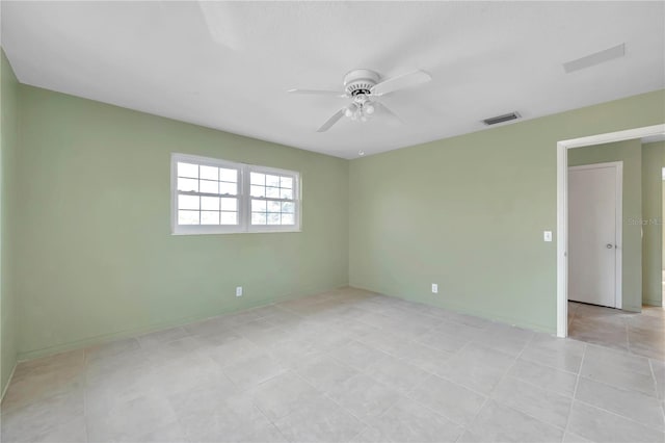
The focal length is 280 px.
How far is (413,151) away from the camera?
4512 millimetres

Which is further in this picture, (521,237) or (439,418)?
(521,237)

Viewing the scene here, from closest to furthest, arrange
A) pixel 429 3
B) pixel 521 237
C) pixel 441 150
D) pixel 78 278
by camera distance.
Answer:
pixel 429 3
pixel 78 278
pixel 521 237
pixel 441 150

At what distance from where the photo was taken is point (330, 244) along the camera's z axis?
522 centimetres

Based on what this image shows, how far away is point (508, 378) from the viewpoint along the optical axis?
229 cm

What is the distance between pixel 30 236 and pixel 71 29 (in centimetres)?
190

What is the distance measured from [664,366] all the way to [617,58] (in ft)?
8.59

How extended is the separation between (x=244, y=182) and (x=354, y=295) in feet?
8.49

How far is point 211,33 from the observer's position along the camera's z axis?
1836mm

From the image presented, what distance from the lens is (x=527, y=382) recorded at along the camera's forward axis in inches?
87.6

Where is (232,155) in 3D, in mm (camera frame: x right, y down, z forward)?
(-1382, -910, 3873)

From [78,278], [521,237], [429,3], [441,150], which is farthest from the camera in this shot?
[441,150]

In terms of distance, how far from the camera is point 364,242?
525 cm

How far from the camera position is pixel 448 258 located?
4.11 meters

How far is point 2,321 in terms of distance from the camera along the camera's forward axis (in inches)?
82.6

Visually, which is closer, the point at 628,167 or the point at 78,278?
the point at 78,278

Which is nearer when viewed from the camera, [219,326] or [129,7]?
[129,7]

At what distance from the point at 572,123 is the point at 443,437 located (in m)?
3.34

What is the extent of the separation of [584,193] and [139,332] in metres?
6.41

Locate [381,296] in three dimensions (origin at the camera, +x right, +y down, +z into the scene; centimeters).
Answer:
(84, 128, 477)

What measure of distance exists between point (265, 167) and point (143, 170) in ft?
5.24

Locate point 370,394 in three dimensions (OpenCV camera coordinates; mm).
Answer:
(280, 1279, 2076)

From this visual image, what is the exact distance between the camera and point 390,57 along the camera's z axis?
2045 millimetres
